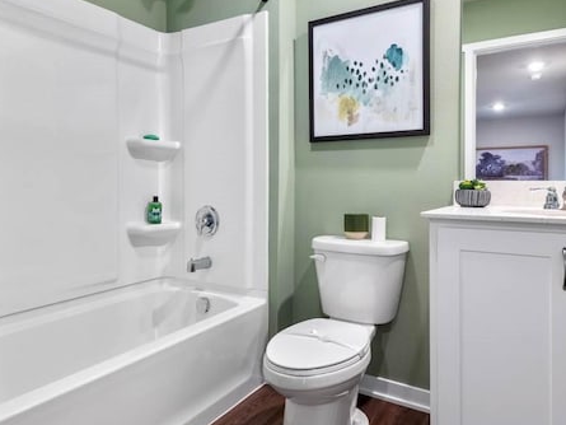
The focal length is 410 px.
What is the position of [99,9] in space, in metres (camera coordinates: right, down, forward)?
(-0.96, -1.07, 2.24)

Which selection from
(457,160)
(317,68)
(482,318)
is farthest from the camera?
(317,68)

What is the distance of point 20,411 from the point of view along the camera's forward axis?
124 centimetres

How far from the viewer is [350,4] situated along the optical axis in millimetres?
2146

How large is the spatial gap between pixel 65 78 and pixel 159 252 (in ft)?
3.57

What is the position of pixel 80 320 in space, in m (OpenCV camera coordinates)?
(-1.02, 0.55, 2.14)

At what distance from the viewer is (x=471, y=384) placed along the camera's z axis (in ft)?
4.44

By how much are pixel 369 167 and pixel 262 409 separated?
1325mm

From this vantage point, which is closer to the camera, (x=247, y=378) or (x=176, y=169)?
(x=247, y=378)

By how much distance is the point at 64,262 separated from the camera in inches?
83.6

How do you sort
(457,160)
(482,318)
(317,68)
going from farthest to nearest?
1. (317,68)
2. (457,160)
3. (482,318)

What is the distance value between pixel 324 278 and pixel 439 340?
70 cm

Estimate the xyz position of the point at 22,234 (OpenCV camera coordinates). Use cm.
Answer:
(-119, 10, 196)

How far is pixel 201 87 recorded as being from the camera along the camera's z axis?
2.47 metres

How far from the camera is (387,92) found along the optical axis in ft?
6.67

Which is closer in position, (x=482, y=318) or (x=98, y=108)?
(x=482, y=318)

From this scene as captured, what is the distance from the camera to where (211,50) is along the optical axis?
7.96ft

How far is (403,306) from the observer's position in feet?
6.65

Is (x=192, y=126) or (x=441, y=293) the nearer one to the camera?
(x=441, y=293)

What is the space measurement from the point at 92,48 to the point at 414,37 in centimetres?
164

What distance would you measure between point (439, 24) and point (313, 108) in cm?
74

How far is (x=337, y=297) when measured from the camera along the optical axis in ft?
6.43

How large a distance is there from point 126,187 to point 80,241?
402 mm
